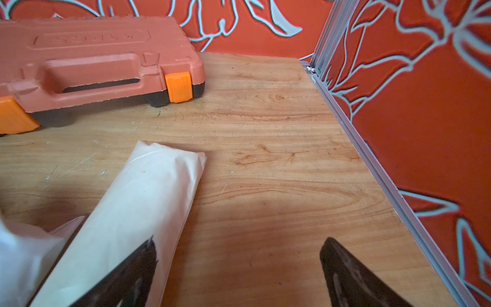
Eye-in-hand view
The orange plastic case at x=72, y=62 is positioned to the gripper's left.
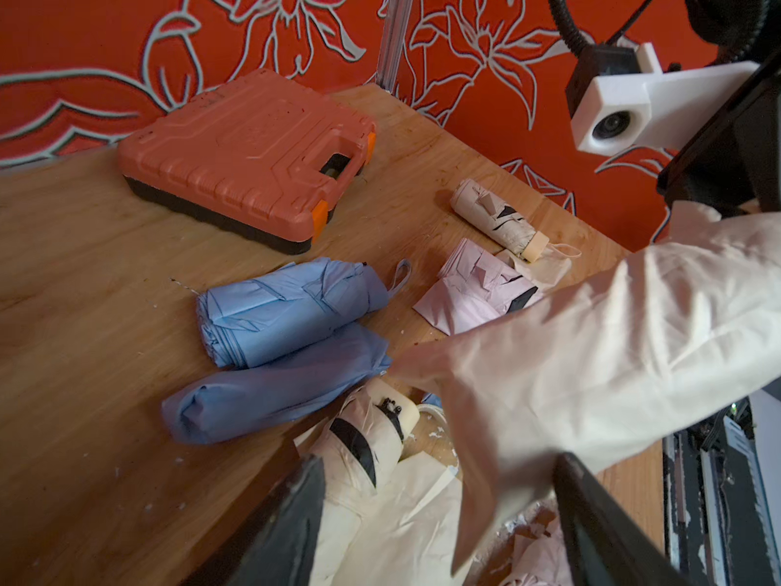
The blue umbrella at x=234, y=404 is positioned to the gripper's left.
